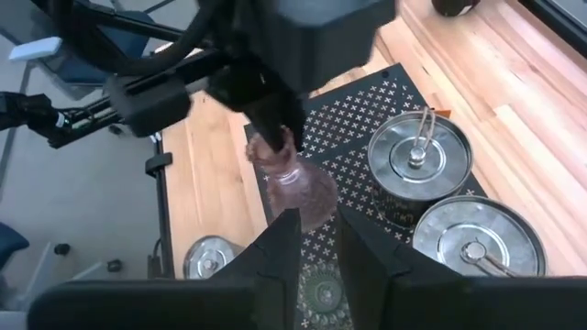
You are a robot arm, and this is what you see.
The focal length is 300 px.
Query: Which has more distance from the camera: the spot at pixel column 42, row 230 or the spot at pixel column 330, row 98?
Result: The spot at pixel column 42, row 230.
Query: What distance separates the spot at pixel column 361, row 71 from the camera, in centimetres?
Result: 55.9 cm.
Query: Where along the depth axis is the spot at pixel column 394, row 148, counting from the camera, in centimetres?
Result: 23.9 cm.
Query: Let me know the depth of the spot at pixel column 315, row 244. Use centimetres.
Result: 30.7 cm.
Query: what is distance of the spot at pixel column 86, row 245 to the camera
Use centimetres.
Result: 159.6 cm.
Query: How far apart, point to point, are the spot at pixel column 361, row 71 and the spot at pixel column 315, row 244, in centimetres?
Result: 37.9 cm.
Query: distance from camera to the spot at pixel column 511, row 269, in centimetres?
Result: 18.5 cm.
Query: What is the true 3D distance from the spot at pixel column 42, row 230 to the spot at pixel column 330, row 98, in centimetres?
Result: 208.5 cm.
